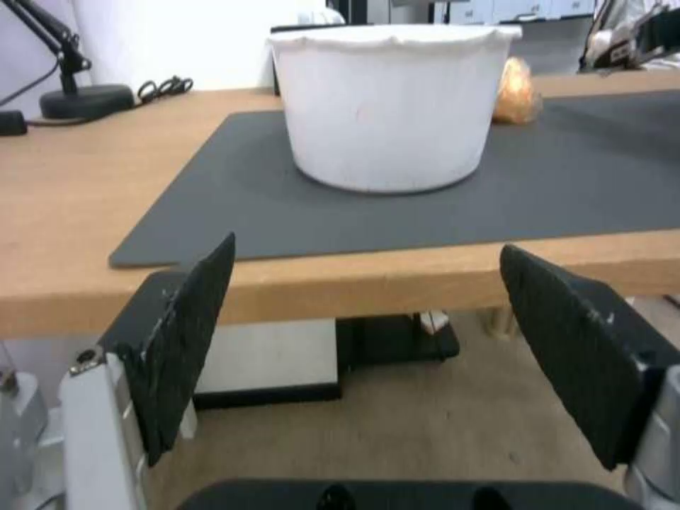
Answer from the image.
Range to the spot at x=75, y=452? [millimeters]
Its depth is about 60 millimeters.
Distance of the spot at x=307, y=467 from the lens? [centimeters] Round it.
101 centimeters.
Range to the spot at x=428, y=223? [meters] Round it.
It's about 0.28 meters away.
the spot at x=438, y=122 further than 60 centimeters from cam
nope
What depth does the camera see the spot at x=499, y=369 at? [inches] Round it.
Depth: 49 inches.
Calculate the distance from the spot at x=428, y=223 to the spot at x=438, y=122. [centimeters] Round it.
Around 6 centimeters.
